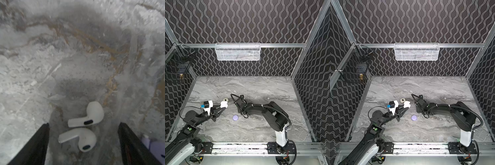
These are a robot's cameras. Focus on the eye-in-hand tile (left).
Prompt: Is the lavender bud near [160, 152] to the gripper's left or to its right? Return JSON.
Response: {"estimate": "right"}

